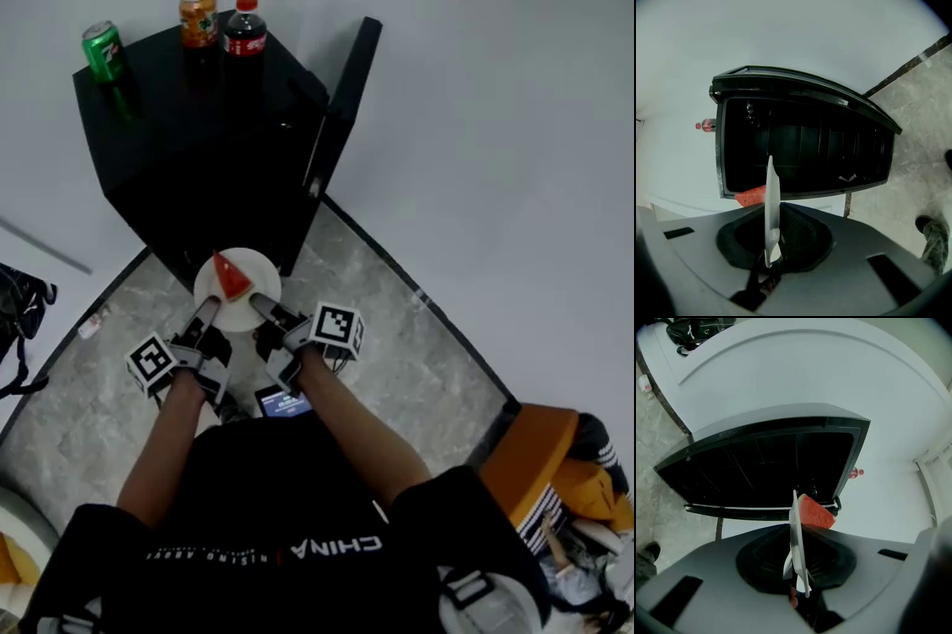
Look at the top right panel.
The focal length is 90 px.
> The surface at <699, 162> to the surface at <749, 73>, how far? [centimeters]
69.9
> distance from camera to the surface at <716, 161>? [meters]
0.246
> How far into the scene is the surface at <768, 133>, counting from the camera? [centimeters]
56.4
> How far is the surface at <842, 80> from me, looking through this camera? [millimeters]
529
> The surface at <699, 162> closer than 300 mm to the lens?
No
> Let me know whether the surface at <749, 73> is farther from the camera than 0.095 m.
Yes
